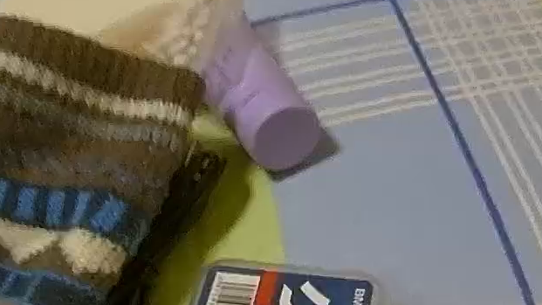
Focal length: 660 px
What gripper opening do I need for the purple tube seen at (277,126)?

29 mm

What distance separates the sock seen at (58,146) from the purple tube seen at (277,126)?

77 mm

